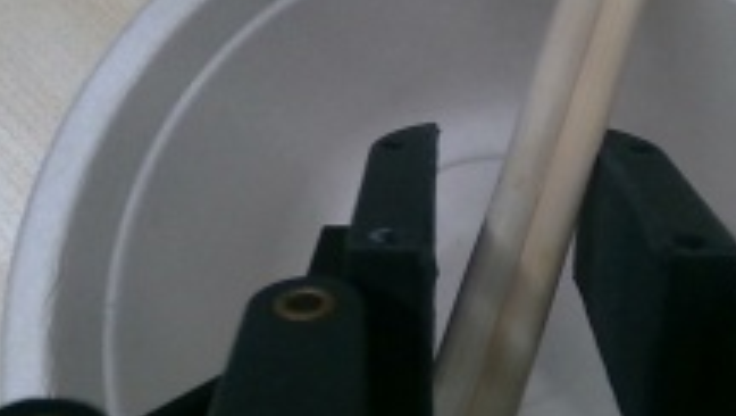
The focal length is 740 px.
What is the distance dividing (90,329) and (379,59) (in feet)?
0.198

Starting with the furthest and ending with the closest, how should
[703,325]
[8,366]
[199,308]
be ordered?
1. [199,308]
2. [8,366]
3. [703,325]

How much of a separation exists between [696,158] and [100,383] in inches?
3.98

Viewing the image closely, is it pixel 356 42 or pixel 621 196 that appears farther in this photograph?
pixel 356 42

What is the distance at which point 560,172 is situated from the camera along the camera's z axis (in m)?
0.087

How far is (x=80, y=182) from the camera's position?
105 mm

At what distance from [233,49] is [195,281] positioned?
37 mm

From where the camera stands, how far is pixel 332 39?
0.120m

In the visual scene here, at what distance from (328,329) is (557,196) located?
3.4 centimetres

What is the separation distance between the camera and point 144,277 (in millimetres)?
113

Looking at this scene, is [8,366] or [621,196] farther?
[8,366]

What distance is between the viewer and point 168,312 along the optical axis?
0.116 m

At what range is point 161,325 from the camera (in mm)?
115

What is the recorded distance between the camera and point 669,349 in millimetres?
69

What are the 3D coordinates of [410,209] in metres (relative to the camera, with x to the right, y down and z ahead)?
(0.004, 0.000, 0.076)

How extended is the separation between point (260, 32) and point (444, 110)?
0.040m

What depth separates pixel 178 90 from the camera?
111 millimetres

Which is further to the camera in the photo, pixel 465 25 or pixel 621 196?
pixel 465 25

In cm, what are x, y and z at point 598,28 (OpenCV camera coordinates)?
(3.1, -2.4, 9.4)

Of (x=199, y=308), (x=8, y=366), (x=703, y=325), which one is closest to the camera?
(x=703, y=325)

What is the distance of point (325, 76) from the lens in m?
0.124

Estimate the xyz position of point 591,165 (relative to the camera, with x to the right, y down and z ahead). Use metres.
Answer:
(0.026, -0.005, 0.086)
